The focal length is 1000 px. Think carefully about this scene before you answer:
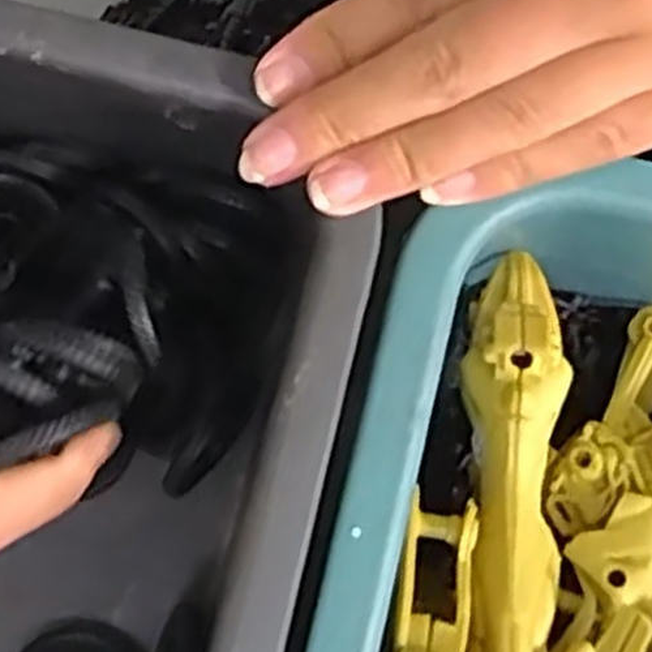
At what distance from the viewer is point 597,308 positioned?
0.30m

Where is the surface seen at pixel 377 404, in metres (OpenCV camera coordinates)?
(0.011, 0.016, 0.220)

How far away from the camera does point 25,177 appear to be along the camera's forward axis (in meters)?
0.28

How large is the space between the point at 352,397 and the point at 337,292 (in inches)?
0.89

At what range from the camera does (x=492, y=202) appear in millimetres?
226

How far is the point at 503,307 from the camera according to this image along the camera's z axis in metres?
0.24

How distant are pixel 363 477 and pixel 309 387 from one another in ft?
0.07

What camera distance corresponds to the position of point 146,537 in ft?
1.00

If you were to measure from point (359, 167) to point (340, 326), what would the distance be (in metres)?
0.04

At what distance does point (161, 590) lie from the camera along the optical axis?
304mm

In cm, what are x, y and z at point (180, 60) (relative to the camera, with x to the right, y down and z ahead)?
(-3.4, -6.3, 23.0)

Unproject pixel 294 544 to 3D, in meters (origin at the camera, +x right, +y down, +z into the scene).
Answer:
(-0.007, 0.044, 0.215)

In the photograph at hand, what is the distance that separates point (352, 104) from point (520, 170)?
39 millimetres

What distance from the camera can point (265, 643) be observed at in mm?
212

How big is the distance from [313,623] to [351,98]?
0.11 metres

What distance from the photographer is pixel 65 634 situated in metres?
0.29

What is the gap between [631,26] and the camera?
0.19 m
